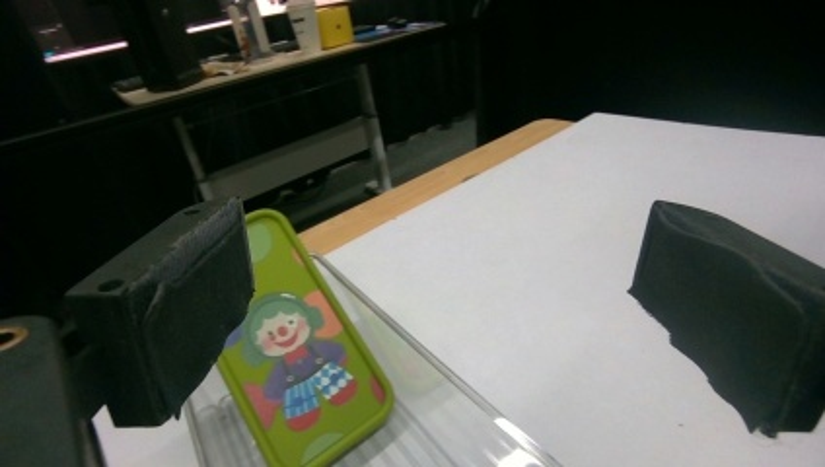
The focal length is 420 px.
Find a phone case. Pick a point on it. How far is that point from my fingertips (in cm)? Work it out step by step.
Where the fingertips would meet: at (450, 241), depth ≈ 11.2 cm
Phone case: at (308, 384), depth ≈ 23.4 cm
Ahead = object depth − fingertip depth = 23.4 − 11.2 = 12.2 cm
Right of the fingertips ≈ -6.8 cm
Down from the fingertips ≈ 8.1 cm
Straight-line distance = √(ahead² + right² + down²) = √(12.2² + (-6.8)² + 8.1²) = 16.1 cm
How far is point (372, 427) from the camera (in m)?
0.230
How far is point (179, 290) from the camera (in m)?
0.068
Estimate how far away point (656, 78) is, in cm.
96.6
